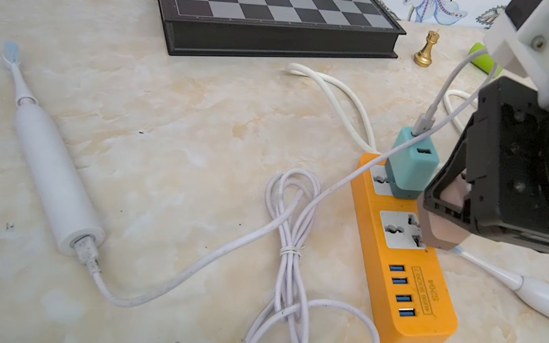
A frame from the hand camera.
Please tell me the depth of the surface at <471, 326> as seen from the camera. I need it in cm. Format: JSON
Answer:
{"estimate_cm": 23.6}
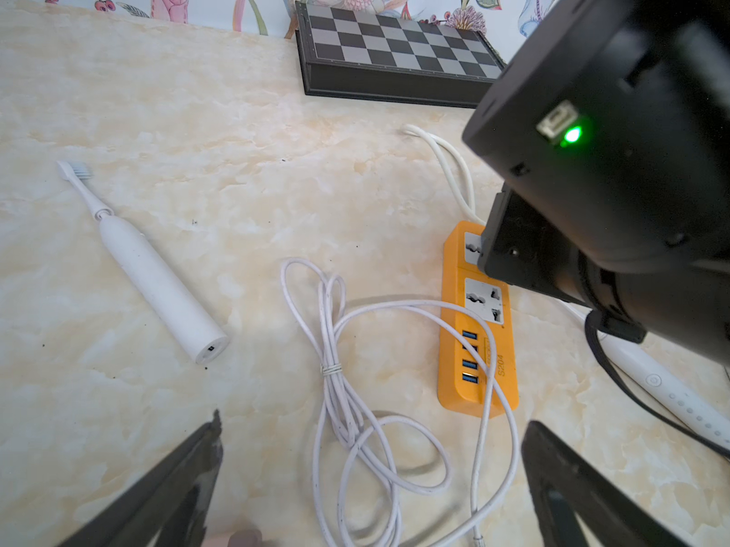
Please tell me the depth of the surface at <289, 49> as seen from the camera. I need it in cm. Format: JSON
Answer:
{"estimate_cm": 44.4}
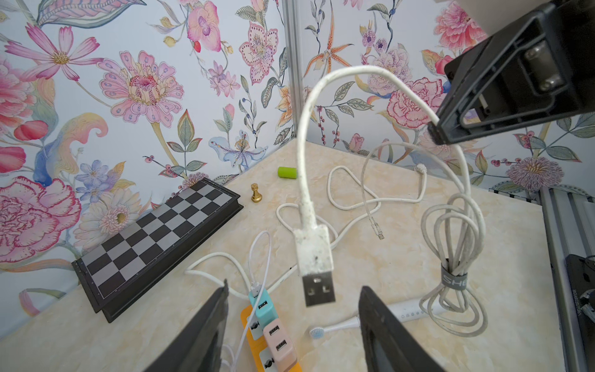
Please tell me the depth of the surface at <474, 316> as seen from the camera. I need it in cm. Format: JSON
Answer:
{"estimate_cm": 31.3}
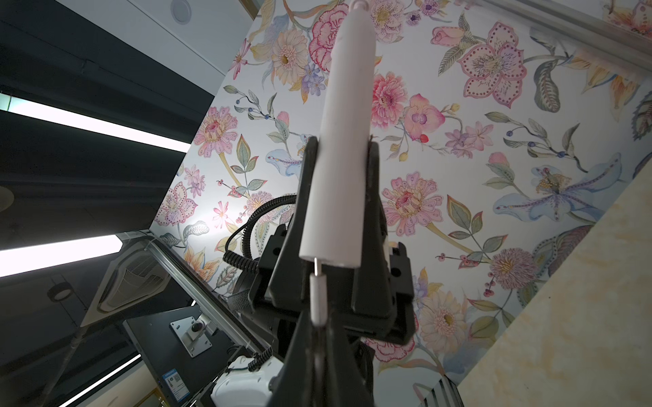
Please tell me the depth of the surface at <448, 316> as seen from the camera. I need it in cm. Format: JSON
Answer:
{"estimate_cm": 54.4}
